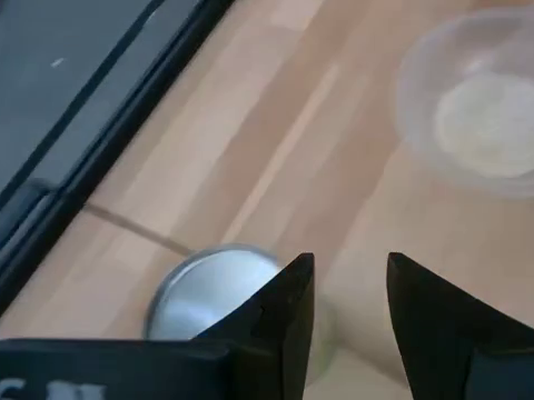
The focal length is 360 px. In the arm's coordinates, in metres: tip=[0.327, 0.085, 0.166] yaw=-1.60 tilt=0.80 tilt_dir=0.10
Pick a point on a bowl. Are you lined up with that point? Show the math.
Bowl: pixel (528, 46)
Spot straight below the gripper: (363, 328)
Gap right in the picture ~ 0.145 m
Gap up in the picture ~ 0.205 m
Picture right, in the arm's axes = (cos(yaw), sin(yaw)) = (cos(-1.60), sin(-1.60)) = (-0.029, -1.000)
Picture up, in the arm's axes = (-sin(yaw), cos(yaw)) = (1.000, -0.029)
Move = gap right * picture right + gap up * picture up = 0.145 * (-0.029, -1.000) + 0.205 * (1.000, -0.029) = (0.201, -0.151) m
Goal = tip + move = (0.327, 0.085) + (0.201, -0.151) = (0.528, -0.066) m
Length of the move = sqrt(0.201**2 + (-0.151)**2) = 0.251 m
Lined up (within 0.02 m)? 0.251 >= 0.02, so no
